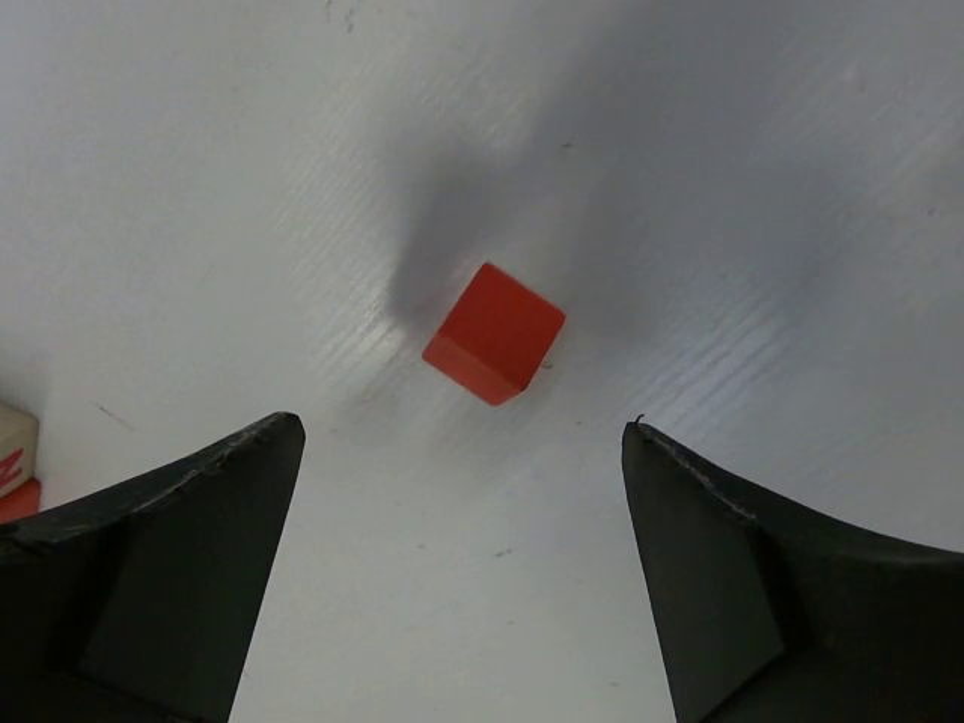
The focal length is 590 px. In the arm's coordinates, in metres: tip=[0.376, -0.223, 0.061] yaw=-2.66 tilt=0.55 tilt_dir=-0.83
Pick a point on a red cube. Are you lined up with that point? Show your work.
Red cube: at (494, 333)
Going straight down, the gripper lands at: (479, 385)
Gap right in the image ~ 0.004 m
Gap up in the image ~ 0.017 m
Image right, in the arm's axes = (cos(yaw), sin(yaw)) = (cos(-2.66), sin(-2.66)) = (-0.886, -0.463)
Image up, in the arm's axes = (-sin(yaw), cos(yaw)) = (0.463, -0.886)
Move = gap right * image right + gap up * image up = 0.004 * (-0.886, -0.463) + 0.017 * (0.463, -0.886) = (0.004, -0.017) m
Target = tip + move = (0.376, -0.223) + (0.004, -0.017) = (0.380, -0.240) m
Distance to move = sqrt(0.004**2 + (-0.017)**2) = 0.017 m
Lined up (within 0.02 m)? 0.017 < 0.02, so yes
